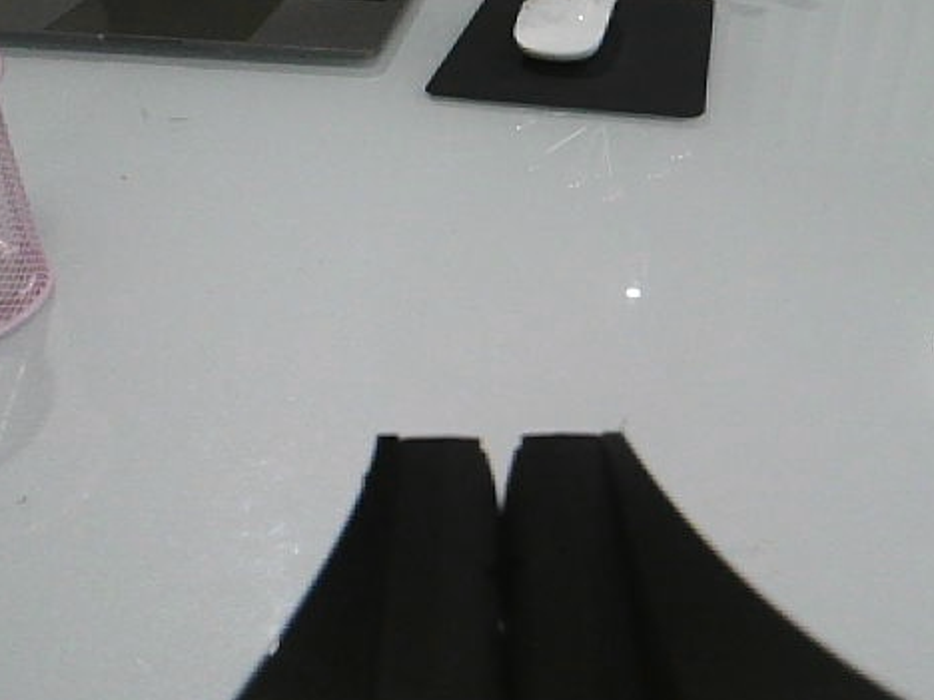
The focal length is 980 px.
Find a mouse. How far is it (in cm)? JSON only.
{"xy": [559, 26], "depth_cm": 61.6}
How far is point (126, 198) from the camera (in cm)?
48.1
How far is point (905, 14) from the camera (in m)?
0.690
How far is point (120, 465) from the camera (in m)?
0.332
